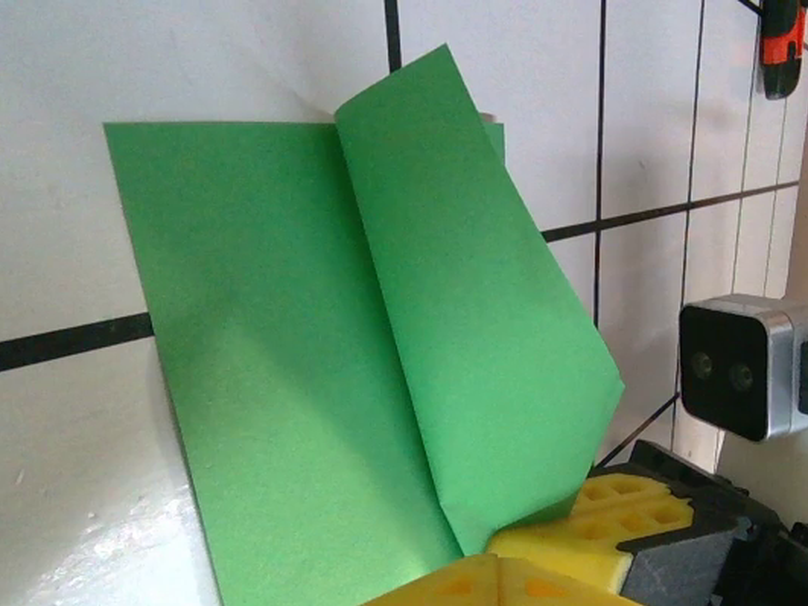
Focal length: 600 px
(1) width of the green paper at (510, 372)?
(a) 0.082 metres
(b) 0.038 metres
(c) 0.178 metres
(d) 0.017 metres
Solution: b
